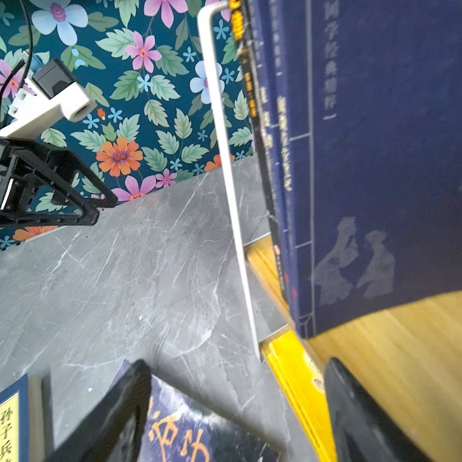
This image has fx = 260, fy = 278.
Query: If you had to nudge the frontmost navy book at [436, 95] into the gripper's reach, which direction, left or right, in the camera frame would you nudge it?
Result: Left.
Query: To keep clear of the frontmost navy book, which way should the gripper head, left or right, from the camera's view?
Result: Left.
